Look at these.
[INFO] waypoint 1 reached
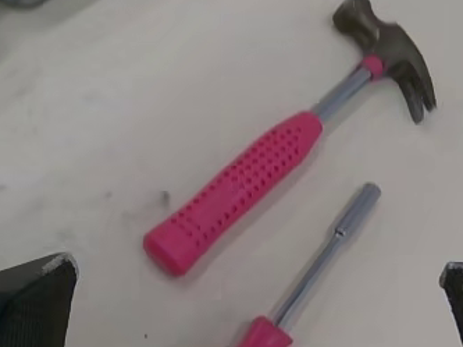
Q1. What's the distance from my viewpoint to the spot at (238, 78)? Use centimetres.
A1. 27.3

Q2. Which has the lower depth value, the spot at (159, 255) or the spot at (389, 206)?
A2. spot at (159, 255)

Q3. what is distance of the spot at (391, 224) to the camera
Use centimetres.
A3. 25.8

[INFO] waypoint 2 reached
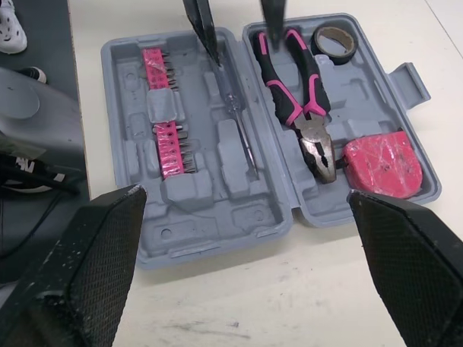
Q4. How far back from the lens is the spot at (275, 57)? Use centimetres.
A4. 27.7

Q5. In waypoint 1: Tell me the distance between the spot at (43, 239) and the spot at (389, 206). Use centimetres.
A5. 16.0

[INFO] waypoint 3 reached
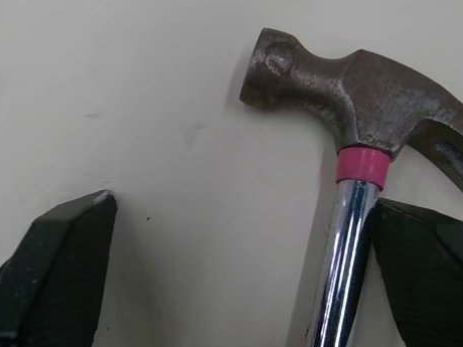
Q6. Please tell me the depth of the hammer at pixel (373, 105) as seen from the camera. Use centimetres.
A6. 9.9

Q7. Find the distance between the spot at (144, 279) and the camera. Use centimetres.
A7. 9.4

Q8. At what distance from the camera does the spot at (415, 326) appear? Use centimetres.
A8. 7.9

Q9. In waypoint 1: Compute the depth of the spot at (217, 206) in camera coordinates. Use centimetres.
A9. 23.3

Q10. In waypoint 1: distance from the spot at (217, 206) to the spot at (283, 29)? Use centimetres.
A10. 11.1

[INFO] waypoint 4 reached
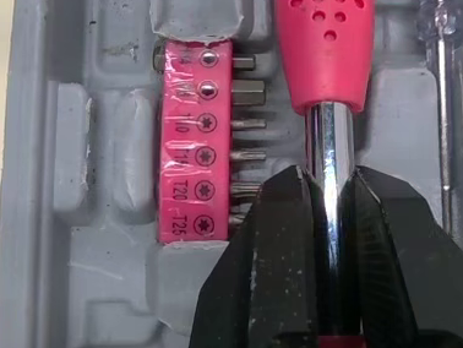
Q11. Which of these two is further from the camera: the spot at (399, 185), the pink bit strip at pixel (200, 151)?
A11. pink bit strip at pixel (200, 151)

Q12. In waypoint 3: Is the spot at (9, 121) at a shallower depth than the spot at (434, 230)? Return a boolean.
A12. False

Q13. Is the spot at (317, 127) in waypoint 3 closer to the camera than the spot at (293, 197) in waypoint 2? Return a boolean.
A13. True

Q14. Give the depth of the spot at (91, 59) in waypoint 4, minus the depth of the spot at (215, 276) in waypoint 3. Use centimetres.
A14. 3.0

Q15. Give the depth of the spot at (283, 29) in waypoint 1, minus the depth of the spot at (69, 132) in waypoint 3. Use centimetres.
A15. 18.9

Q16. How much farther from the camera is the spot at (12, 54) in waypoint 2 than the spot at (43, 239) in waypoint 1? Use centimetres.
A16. 78.5

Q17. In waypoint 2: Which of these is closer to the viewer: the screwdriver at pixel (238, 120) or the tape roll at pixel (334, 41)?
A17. screwdriver

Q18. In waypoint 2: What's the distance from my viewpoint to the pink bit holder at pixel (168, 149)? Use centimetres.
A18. 22.8

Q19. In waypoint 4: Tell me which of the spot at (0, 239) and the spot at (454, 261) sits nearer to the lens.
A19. spot at (454, 261)

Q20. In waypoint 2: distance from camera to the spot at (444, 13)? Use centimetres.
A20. 34.1

